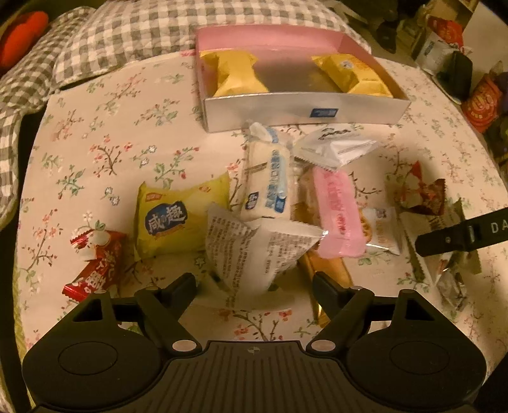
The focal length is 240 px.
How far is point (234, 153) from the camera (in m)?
0.223
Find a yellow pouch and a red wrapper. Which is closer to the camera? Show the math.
Yellow pouch: at (178, 219), depth: about 16.3 cm
Red wrapper: at (95, 264), depth: about 13.9 cm
Compare the depths: 13.9 < 16.3
Closer: red wrapper
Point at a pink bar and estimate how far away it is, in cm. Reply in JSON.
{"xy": [337, 213], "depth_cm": 16.7}
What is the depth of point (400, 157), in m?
0.242
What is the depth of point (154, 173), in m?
0.204
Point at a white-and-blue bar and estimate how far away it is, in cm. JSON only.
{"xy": [268, 178], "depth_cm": 18.8}
